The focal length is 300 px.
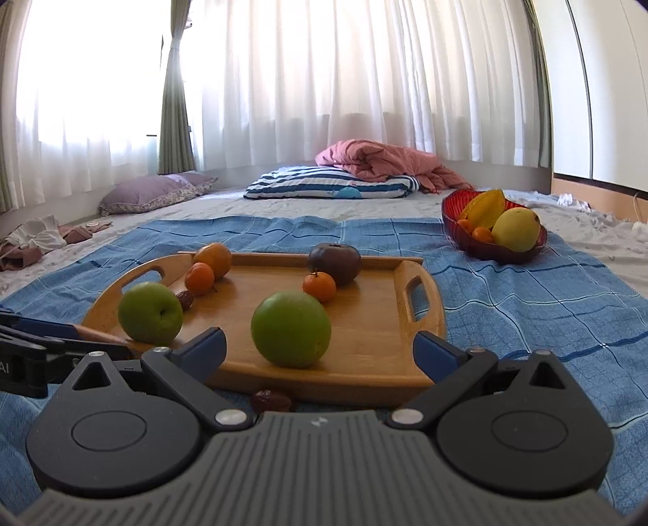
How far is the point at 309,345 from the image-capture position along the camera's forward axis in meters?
0.203

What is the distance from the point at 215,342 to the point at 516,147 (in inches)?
75.54

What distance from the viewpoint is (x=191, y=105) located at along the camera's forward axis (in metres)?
1.613

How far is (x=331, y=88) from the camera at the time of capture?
1.525 meters

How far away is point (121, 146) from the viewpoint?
127.8cm

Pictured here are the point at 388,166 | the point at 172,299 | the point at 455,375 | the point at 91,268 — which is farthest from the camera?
the point at 388,166

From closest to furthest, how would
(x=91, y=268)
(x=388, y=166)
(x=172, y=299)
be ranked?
(x=172, y=299), (x=91, y=268), (x=388, y=166)

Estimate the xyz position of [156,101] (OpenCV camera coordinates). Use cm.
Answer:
(-103.4, -98.3, 150.3)

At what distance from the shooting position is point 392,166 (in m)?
1.143

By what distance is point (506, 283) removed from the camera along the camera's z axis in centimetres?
33.5

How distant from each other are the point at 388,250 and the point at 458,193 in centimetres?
22.4

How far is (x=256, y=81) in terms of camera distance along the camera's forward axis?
5.095 feet

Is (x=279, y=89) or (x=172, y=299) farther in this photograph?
(x=279, y=89)

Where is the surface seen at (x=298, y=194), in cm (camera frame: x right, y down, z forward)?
(-9.0, -25.6, 119.1)

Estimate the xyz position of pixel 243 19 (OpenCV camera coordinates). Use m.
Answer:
(-0.488, -1.497, 1.406)

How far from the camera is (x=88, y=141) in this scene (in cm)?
103.9

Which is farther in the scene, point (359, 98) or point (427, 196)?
point (359, 98)

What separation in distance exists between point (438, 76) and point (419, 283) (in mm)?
1605

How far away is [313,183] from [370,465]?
1.177 m

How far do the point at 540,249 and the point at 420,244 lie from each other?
0.225 m

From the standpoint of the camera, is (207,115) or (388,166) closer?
(388,166)

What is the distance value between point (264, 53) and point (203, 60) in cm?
41.0

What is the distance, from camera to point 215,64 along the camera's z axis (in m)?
1.518
